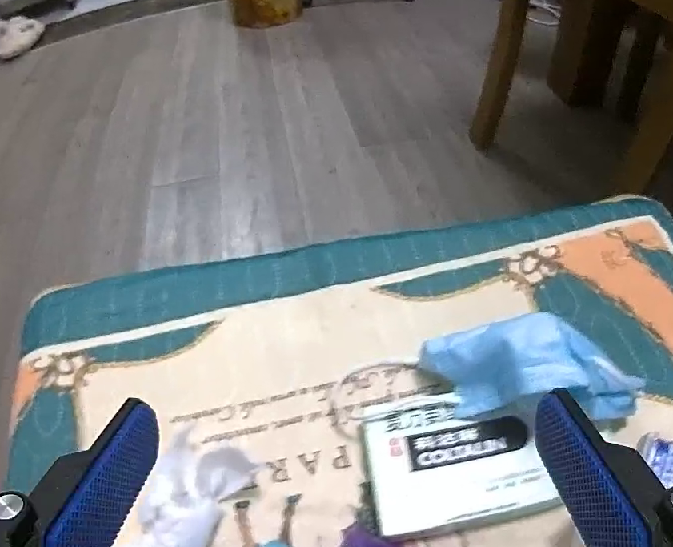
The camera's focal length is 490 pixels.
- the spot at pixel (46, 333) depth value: 0.298m
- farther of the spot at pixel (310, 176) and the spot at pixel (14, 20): the spot at pixel (14, 20)
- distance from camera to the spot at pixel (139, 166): 0.800m
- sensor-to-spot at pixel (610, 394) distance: 0.220m
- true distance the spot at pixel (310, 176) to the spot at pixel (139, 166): 0.310m
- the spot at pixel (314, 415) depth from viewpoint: 0.265m
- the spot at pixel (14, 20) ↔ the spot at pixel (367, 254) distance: 1.696m
